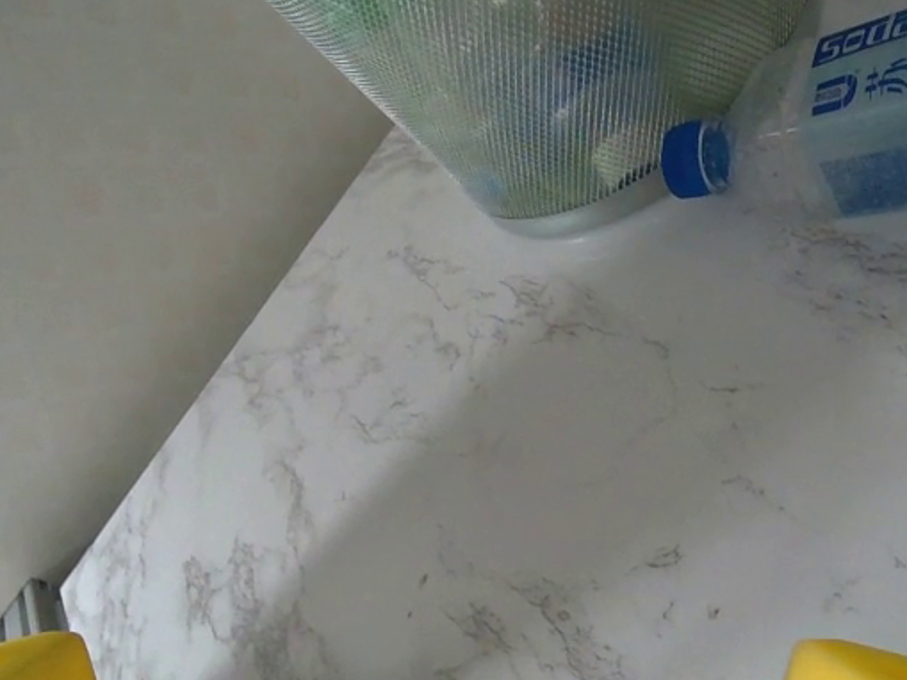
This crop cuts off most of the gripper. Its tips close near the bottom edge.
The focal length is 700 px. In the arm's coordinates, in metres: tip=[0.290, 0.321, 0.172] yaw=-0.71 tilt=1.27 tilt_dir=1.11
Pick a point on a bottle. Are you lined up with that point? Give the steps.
Bottle: at (875, 116)
Spot straight below the gripper: below the image
Offset right in the image ≈ 0.104 m
Offset up in the image ≈ 0.187 m
Image right, in the arm's axes = (cos(yaw), sin(yaw)) = (cos(-0.71), sin(-0.71)) = (0.758, -0.652)
Image up, in the arm's axes = (-sin(yaw), cos(yaw)) = (0.652, 0.758)
Move = offset right * image right + offset up * image up = 0.104 * (0.758, -0.652) + 0.187 * (0.652, 0.758) = (0.201, 0.074) m
Goal = tip + move = (0.290, 0.321) + (0.201, 0.074) = (0.491, 0.395) m
Length of the move = sqrt(0.201^2 + 0.074^2) = 0.214 m
Lined up (within 0.02 m)? 0.214 >= 0.02, so no
